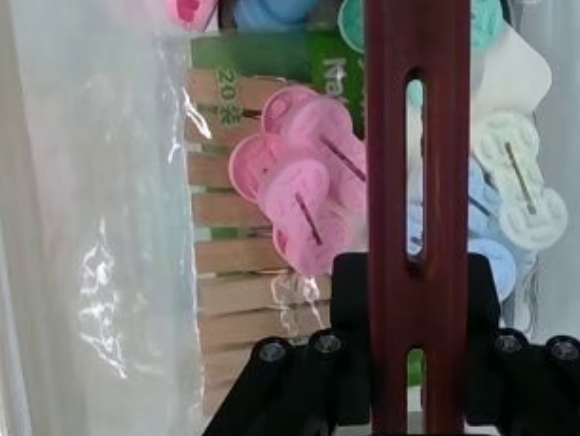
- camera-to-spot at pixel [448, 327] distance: 6.0 in
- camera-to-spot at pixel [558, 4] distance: 11.1 in
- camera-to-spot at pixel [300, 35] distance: 10.9 in
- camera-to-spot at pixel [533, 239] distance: 10.8 in
